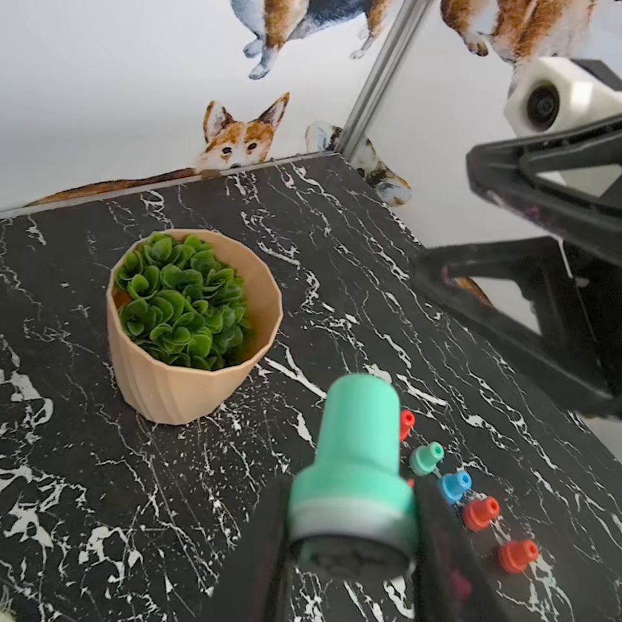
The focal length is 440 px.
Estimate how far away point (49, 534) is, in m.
0.32
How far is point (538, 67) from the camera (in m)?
0.21
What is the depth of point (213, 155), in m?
0.66
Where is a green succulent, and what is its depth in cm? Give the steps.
Location: (185, 318)
Opposite edges: (120, 309), (244, 294)
Apparent size = √((244 − 120)² + (309 − 294)²) = 125 px
Real size ≈ 9.9 cm
Depth = focal length × real size / apparent size = 440 × 9.9 / 125 = 34.8 cm
